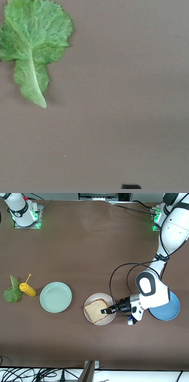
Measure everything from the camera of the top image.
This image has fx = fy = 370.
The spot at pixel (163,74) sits 25 inches from the camera.
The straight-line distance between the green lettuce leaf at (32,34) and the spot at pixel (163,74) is 9 inches.
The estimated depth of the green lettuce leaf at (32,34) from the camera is 22 inches.
